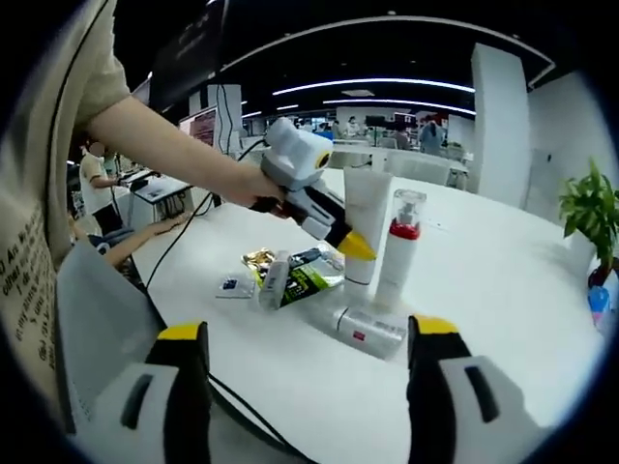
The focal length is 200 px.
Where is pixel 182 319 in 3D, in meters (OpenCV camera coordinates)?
(-0.195, 0.137, 0.253)

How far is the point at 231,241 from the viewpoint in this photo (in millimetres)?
472

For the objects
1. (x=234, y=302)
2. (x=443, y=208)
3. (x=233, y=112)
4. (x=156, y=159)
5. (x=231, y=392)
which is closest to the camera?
(x=231, y=392)

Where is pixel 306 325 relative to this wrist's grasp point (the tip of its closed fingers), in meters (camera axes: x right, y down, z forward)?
(-0.013, 0.071, 0.127)

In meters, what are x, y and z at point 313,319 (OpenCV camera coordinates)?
(0.009, 0.122, 0.263)

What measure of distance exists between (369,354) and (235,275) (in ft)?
0.863

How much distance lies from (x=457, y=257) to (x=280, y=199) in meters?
0.395

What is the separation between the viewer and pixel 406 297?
0.929ft

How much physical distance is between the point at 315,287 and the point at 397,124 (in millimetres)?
5120

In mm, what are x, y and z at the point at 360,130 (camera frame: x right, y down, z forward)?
(1365, -2596, 4660)

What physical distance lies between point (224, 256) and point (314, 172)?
0.922ft

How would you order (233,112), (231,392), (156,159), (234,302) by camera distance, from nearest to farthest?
(231,392)
(156,159)
(234,302)
(233,112)

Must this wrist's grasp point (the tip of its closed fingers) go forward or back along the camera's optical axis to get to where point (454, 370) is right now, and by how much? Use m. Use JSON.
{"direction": "back", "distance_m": 0.082}

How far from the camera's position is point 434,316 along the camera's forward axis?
23.9 centimetres

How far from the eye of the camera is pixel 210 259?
1.319 feet

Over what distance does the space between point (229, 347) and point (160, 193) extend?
0.519 meters

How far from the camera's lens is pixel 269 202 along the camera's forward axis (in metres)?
0.268

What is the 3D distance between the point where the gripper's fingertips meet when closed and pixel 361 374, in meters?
0.128

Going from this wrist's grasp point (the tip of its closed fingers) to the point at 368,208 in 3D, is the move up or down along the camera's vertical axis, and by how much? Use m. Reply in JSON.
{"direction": "up", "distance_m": 0.083}

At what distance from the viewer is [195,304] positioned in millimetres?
285

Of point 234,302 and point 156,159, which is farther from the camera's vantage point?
point 234,302

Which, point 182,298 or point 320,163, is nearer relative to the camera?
point 320,163

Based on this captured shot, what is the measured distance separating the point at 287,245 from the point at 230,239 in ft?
0.495

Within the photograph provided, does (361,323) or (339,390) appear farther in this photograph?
(361,323)

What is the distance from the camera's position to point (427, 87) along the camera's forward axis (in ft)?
11.602

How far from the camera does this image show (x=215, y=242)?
18.47 inches

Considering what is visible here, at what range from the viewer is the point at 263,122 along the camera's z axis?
5.096m
